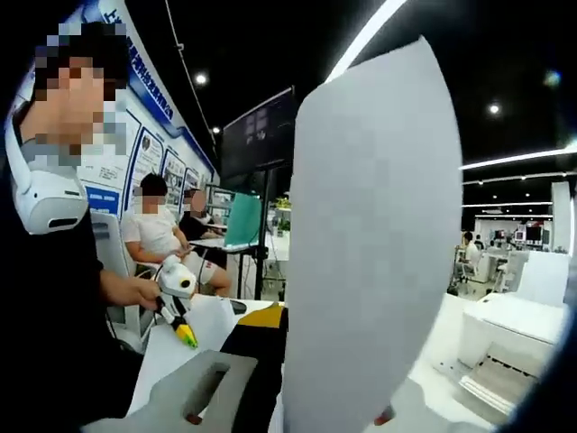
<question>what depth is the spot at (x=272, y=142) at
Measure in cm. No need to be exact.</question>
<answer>76</answer>
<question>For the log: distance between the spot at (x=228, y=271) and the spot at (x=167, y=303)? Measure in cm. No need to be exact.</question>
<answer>163</answer>
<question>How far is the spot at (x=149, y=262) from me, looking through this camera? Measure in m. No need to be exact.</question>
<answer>0.99</answer>
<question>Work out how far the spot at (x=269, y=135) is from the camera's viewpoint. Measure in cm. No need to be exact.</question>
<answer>78</answer>
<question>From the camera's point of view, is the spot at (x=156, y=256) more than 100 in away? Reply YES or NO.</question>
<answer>NO.</answer>
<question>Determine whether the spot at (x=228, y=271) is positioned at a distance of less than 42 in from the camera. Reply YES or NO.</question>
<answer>NO.</answer>
